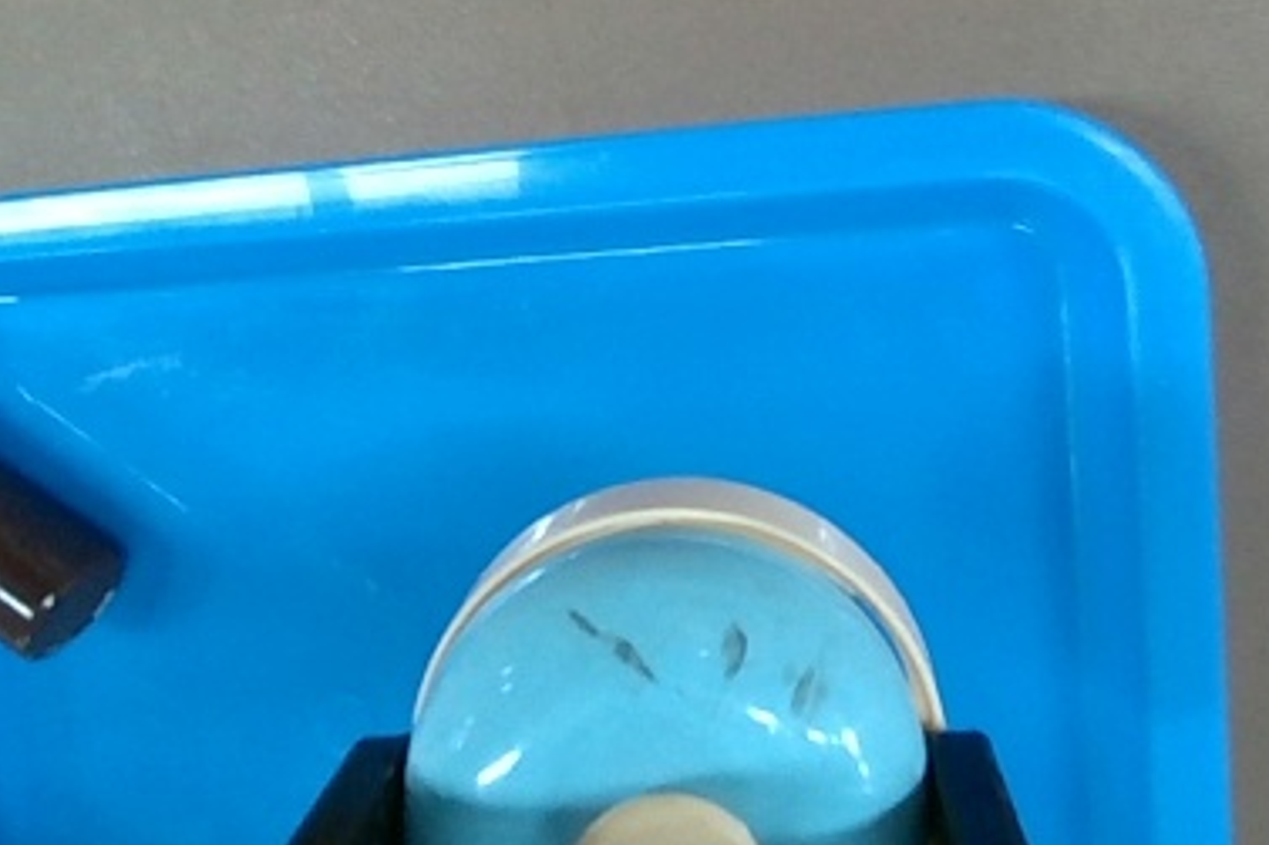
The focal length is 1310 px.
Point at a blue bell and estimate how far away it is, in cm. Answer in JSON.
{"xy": [668, 833], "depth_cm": 12.4}
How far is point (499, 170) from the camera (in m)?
0.25
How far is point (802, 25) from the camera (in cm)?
26.3
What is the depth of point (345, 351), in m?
0.29
